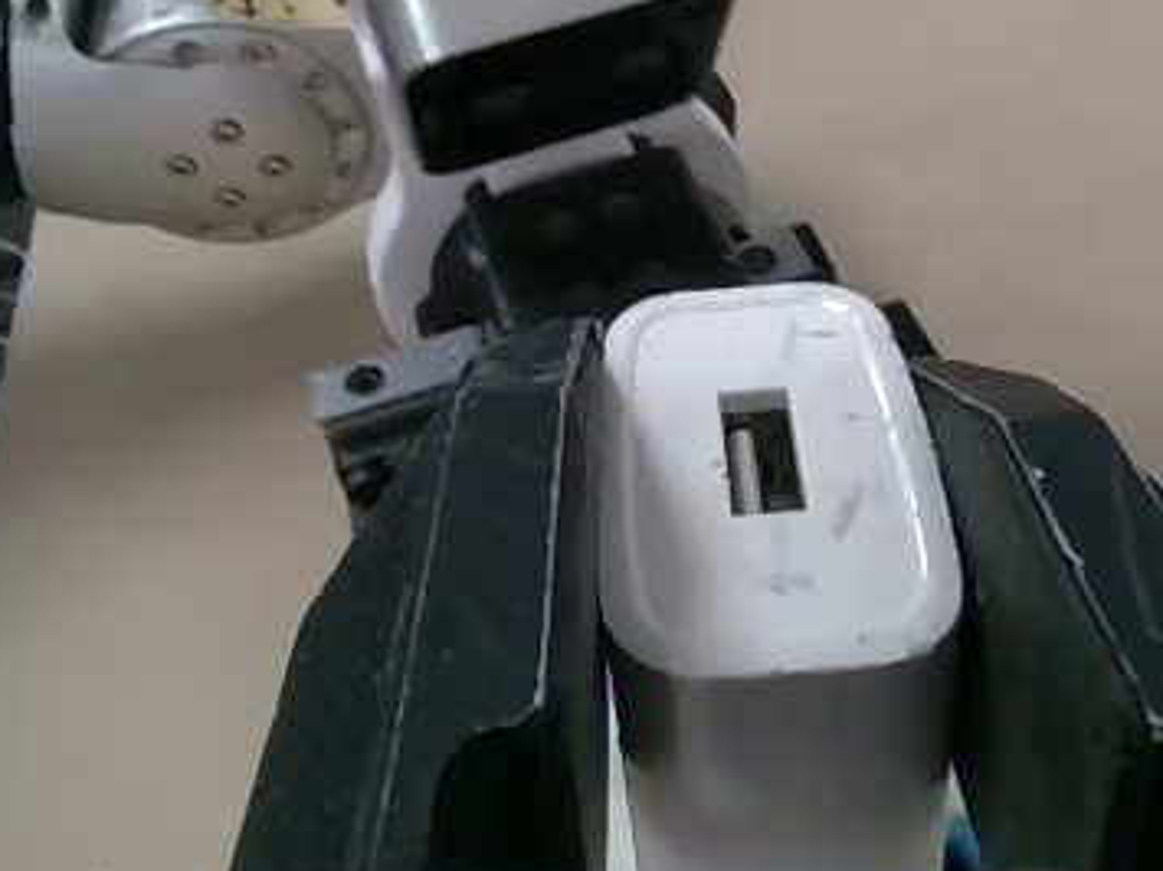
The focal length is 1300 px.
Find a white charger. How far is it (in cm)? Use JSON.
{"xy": [778, 541], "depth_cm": 7.9}
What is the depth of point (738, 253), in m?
0.187
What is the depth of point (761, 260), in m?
0.186
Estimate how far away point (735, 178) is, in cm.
21.1
